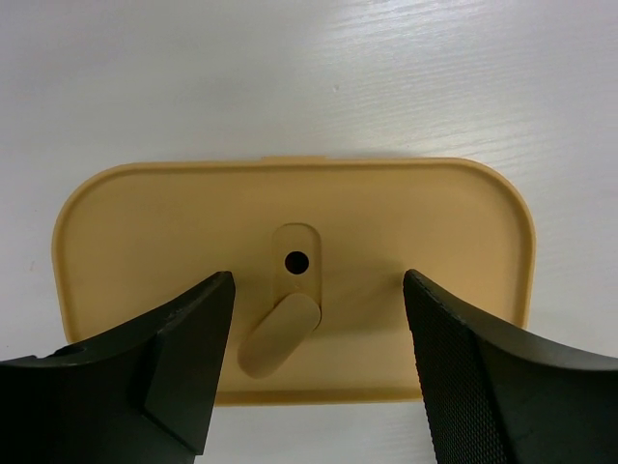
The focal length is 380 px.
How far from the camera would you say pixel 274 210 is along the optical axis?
0.475ft

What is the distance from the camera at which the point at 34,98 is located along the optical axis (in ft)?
0.599

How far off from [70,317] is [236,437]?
0.124 meters

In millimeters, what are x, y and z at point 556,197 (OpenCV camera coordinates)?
(123, -18, 189)

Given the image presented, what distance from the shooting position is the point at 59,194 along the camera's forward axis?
192mm

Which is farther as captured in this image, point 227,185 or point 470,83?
point 470,83

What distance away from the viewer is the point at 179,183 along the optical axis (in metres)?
0.141

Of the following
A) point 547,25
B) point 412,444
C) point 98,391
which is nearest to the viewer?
point 98,391

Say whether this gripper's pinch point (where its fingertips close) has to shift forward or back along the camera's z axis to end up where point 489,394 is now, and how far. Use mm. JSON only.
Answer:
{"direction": "back", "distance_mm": 75}

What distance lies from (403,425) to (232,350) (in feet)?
0.405

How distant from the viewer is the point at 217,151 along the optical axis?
7.35 inches

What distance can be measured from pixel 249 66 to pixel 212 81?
19 millimetres

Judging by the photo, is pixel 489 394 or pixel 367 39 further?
pixel 367 39

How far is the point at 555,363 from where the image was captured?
61 millimetres

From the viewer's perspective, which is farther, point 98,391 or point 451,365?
point 451,365

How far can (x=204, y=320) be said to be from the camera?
0.112 m

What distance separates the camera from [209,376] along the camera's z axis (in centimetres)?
11.7

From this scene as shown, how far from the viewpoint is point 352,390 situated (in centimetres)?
15.9

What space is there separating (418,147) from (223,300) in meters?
0.118

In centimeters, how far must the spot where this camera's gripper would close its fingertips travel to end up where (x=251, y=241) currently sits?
3.0

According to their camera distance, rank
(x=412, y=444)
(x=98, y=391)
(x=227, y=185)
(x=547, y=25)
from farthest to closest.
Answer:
(x=412, y=444) → (x=547, y=25) → (x=227, y=185) → (x=98, y=391)

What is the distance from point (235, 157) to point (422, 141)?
0.093m

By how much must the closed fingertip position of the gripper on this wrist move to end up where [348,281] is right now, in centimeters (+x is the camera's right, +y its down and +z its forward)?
(1.3, 0.0, 0.1)

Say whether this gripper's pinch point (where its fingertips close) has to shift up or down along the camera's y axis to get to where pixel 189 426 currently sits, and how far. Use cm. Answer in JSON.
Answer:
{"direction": "down", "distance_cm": 3.3}

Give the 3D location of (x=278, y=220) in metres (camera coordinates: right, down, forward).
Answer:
(-0.014, -0.005, 0.145)

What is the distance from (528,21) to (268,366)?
192 millimetres

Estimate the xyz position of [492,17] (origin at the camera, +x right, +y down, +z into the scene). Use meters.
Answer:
(0.083, -0.099, 0.172)
